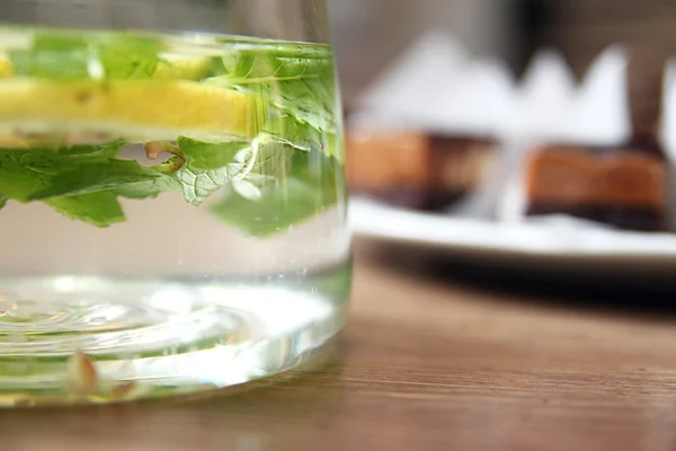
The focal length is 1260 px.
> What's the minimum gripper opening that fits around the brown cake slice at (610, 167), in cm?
5.5 centimetres.
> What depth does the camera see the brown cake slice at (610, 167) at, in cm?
50.4 centimetres.
